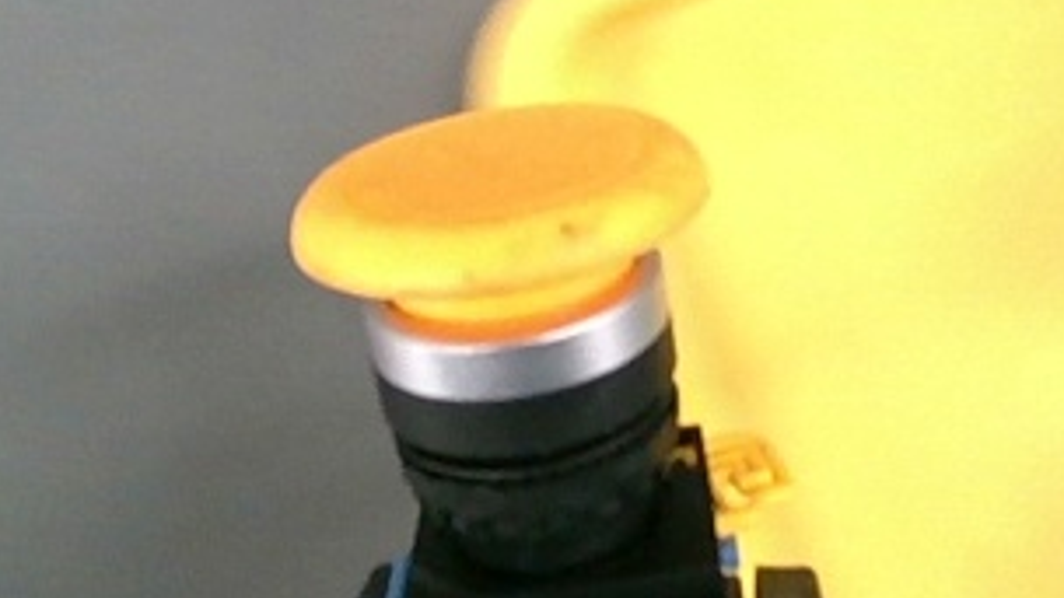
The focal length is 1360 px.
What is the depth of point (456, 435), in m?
0.129
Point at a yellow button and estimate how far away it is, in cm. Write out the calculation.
Position in the image: (498, 222)
Endpoints: (291, 238), (696, 206)
Span in pixels = sqrt((696 - 291)**2 + (238 - 206)**2) = 406 px
Actual span ~ 3.9 cm
Depth = focal length * actual span / span in pixels = 1360 * 3.9 / 406 = 13.1 cm
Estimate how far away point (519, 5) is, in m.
0.295
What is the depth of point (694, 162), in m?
0.141
